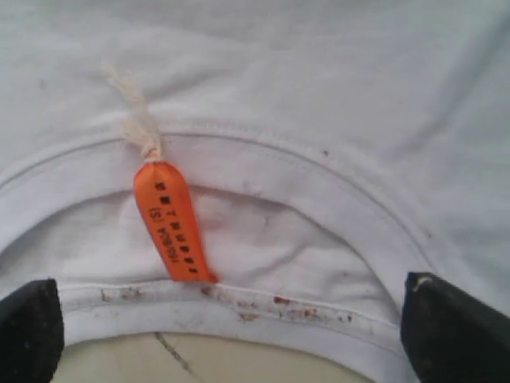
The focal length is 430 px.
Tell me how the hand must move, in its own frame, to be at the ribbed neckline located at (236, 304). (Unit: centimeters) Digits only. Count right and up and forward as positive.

[0.2, -2.4, 3.5]

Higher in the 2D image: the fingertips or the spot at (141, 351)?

The fingertips

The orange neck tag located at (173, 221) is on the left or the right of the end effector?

left

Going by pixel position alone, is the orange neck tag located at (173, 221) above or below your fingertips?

Above

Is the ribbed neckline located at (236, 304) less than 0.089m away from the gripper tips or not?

Yes

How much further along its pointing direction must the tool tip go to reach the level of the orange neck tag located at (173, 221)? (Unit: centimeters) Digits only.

2.4

